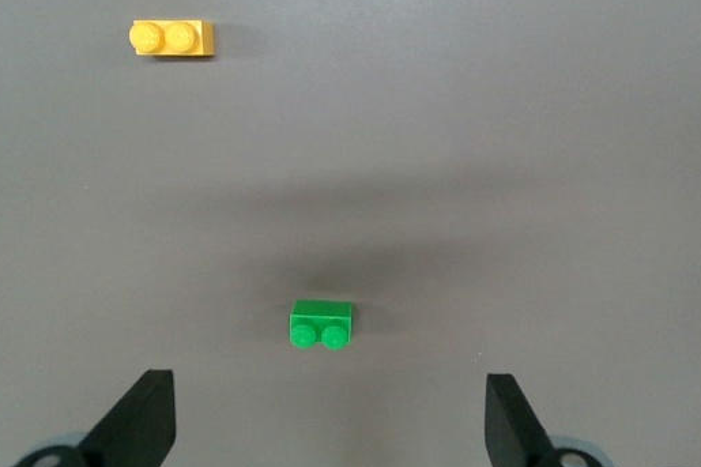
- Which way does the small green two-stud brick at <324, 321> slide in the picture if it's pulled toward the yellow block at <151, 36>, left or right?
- left
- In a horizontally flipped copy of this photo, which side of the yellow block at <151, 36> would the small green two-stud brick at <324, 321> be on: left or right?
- left
